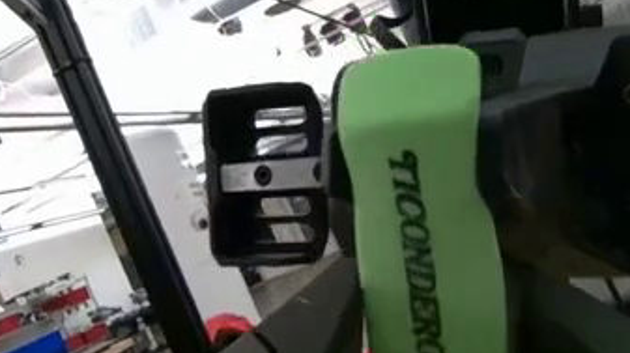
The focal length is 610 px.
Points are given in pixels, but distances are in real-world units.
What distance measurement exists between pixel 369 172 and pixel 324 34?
4.98 meters

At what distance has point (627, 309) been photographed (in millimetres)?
1013

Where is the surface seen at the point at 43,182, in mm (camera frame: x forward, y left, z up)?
(5139, 2170, -45)

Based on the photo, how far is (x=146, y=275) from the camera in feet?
2.22

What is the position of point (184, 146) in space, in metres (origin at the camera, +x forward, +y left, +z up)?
(4.959, 1.021, 0.238)

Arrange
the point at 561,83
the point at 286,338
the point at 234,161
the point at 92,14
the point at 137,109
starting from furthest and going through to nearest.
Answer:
the point at 137,109 → the point at 92,14 → the point at 234,161 → the point at 561,83 → the point at 286,338

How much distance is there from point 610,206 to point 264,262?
10.2 cm

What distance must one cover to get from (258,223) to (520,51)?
0.10 m

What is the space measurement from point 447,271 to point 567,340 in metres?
0.02

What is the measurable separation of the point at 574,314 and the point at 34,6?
0.71m

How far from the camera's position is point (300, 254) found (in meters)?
0.19

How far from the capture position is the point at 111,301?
5.25 meters

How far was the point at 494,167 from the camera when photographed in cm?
8.7

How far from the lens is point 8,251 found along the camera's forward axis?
513.1 centimetres

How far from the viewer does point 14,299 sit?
200.19 inches

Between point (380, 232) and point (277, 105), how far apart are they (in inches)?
4.55

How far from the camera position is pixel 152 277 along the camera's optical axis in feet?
2.22

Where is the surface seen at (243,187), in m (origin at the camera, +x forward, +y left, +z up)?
(0.193, 0.021, -0.003)

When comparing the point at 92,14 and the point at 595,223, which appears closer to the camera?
the point at 595,223

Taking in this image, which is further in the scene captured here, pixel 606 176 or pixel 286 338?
pixel 606 176

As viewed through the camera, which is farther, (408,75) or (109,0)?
(109,0)

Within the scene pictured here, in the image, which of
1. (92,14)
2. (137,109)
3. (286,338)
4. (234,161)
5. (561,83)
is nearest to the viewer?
(286,338)

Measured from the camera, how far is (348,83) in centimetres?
9.2
